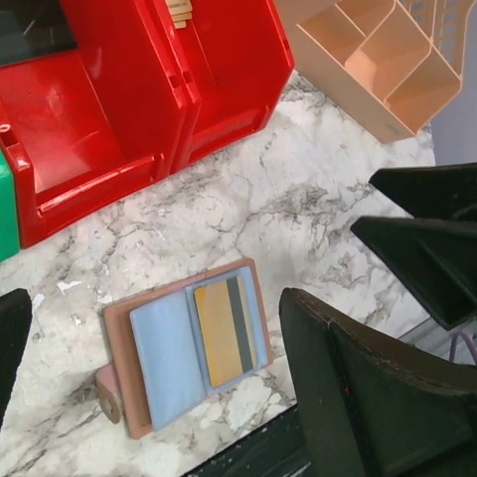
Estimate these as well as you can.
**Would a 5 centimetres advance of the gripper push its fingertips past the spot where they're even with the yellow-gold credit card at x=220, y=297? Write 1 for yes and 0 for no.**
0

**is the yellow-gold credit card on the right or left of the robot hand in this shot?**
right

